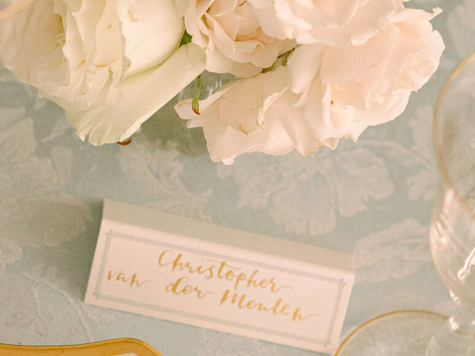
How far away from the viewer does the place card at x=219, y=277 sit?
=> 58 cm
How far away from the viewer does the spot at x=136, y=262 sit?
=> 58 cm
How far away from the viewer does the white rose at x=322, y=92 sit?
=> 48 cm
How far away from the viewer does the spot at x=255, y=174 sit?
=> 64 cm
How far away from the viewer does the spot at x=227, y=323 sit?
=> 59 cm
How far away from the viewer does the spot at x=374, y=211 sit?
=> 63 cm
